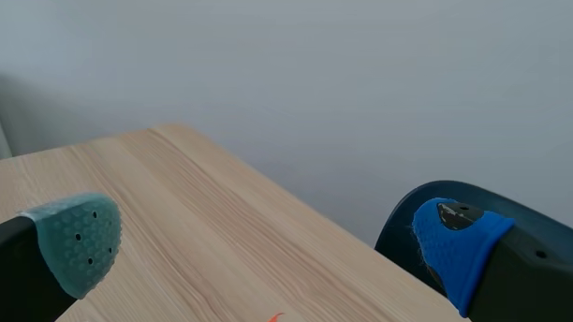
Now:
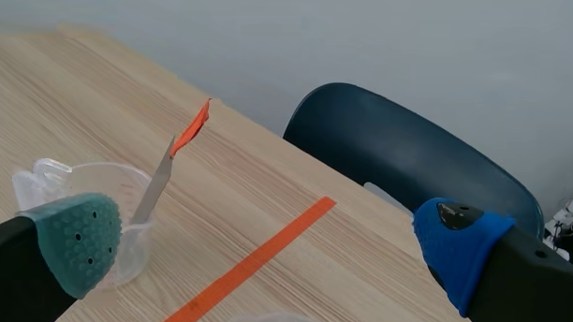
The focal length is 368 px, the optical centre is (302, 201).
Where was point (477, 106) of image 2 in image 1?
out of view
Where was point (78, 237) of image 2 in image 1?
on the gripper
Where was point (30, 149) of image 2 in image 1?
hidden
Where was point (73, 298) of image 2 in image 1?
on the gripper
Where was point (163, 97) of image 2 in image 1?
[244, 202]
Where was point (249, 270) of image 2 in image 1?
out of view
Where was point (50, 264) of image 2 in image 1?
on the gripper
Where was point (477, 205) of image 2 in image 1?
out of view
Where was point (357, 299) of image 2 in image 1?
out of view
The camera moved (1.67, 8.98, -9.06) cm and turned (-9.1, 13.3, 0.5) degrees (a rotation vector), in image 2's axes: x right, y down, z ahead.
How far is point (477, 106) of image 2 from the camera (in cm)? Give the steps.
Same point in image 1: out of view, so can't triangulate
Depth by eye ≈ 123.3 cm
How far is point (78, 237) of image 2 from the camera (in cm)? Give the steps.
Same point in image 1: it moves with the camera, so can't triangulate
Depth by eye ≈ 9.1 cm
